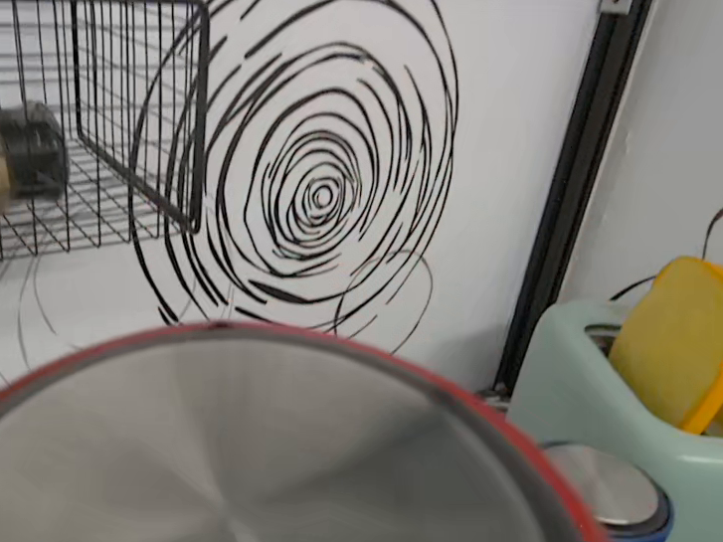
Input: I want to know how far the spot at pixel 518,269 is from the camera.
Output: 31.5 inches
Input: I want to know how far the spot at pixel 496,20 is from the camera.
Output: 24.9 inches
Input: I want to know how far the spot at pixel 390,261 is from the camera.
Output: 26.1 inches
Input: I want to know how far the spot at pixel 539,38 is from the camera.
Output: 26.5 inches
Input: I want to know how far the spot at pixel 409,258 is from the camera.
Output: 26.6 inches
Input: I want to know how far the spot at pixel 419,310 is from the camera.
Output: 28.2 inches
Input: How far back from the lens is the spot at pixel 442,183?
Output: 26.2 inches
